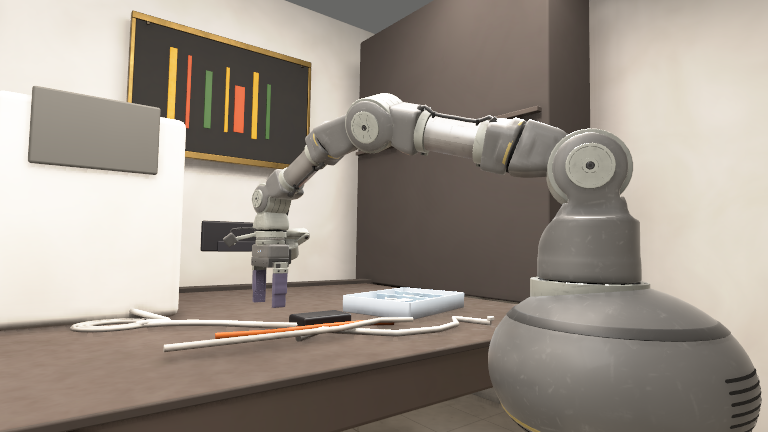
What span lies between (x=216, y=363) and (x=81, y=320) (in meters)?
0.599

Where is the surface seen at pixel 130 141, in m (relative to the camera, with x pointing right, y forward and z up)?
(-0.717, 1.279, 0.211)

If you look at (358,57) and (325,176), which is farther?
(358,57)

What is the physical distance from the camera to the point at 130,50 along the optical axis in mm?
2191

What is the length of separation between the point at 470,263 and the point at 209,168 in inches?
59.19

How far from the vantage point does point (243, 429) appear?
2.379ft

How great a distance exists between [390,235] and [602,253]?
189.1 cm

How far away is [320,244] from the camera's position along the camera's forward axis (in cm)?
290.7

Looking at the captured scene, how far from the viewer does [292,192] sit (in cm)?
95.5

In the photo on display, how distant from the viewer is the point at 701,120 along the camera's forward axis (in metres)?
1.961

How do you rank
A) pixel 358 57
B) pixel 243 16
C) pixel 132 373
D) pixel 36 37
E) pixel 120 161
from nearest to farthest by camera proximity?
1. pixel 132 373
2. pixel 120 161
3. pixel 36 37
4. pixel 243 16
5. pixel 358 57

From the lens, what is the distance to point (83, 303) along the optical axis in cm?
120.6

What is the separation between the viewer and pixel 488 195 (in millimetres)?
1972

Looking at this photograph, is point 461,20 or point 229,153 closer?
point 461,20

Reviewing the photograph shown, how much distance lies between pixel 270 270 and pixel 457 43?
1630mm

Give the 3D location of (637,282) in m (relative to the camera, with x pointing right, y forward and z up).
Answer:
(0.356, 0.634, -0.093)

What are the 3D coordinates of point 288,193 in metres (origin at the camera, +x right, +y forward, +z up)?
(-0.203, 0.959, 0.048)

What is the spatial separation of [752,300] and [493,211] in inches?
41.84

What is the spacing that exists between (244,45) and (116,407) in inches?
91.17

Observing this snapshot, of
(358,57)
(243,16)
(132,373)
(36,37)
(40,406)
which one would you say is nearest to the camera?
(40,406)

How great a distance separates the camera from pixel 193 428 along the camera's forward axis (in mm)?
678

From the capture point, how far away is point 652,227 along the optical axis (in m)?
2.093

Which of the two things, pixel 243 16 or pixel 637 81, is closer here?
pixel 637 81
